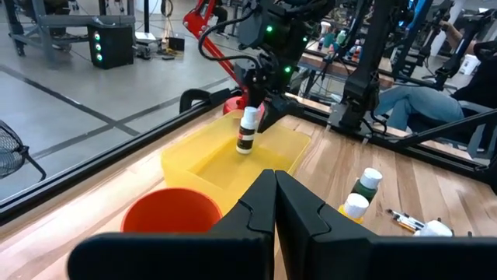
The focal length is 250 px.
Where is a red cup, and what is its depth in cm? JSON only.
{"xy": [175, 210], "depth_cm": 26.5}
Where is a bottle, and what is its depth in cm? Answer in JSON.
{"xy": [249, 119], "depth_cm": 50.3}
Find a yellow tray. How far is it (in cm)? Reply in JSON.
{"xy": [206, 167], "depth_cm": 48.8}
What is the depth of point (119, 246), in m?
0.034
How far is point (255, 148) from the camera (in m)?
0.578
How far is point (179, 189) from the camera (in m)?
0.261
